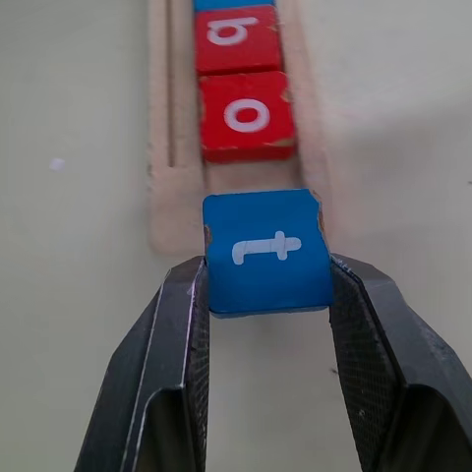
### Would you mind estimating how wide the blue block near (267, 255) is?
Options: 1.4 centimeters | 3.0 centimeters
3.0 centimeters

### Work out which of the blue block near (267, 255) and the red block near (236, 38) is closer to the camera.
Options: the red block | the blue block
the blue block

